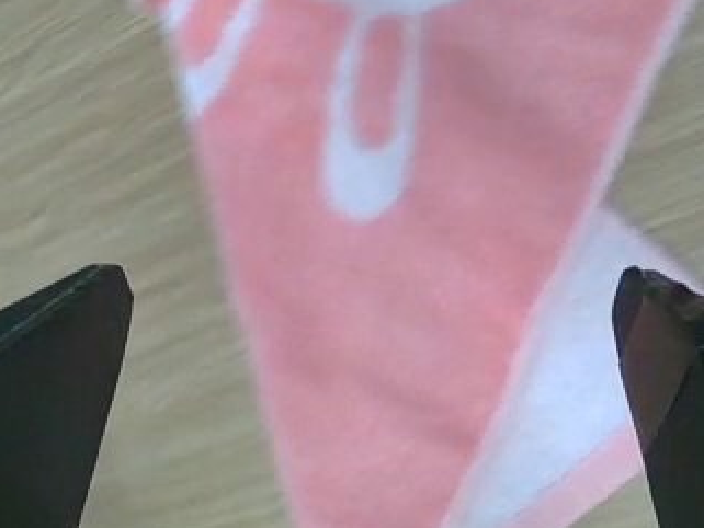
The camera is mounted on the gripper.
the towel at column 444, row 104 depth from viewpoint - 31 centimetres
farther one between point column 60, row 165 and point column 698, row 504 - Point column 60, row 165
point column 534, row 207 camera depth - 31 centimetres
point column 189, row 16 depth value - 33 centimetres
distance between point column 402, row 366 and point column 189, row 16 - 16 centimetres
straight-line distance the towel at column 444, row 104 to point column 698, row 504 - 22 centimetres
